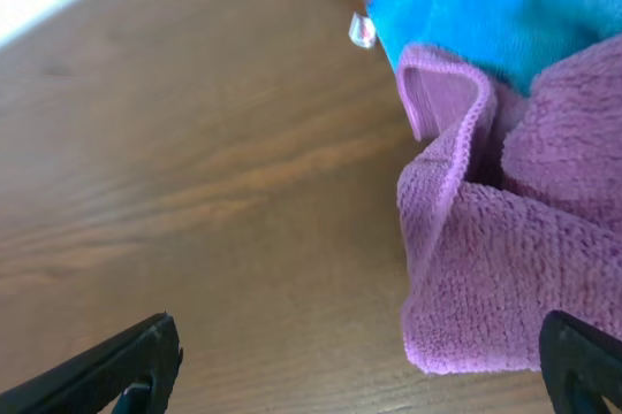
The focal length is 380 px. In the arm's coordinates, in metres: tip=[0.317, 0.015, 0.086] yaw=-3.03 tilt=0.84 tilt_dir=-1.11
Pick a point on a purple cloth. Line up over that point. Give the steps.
Purple cloth: at (562, 211)
Going straight down, the gripper lands at: (406, 342)
Error right in the image ≈ 0.059 m
Error up in the image ≈ 0.040 m
Image right, in the arm's axes = (cos(yaw), sin(yaw)) = (cos(-3.03), sin(-3.03)) = (-0.994, -0.111)
Image up, in the arm's axes = (-sin(yaw), cos(yaw)) = (0.111, -0.994)
Move = error right × image right + error up × image up = 0.059 × (-0.994, -0.111) + 0.040 × (0.111, -0.994) = (-0.054, -0.046) m
Goal = tip + move = (0.317, 0.015) + (-0.054, -0.046) = (0.263, -0.031) m
Distance to move = √((-0.054)² + (-0.046)²) = 0.071 m
Lined up to begin with (within 0.02 m)? 0.071 ≥ 0.02, so no
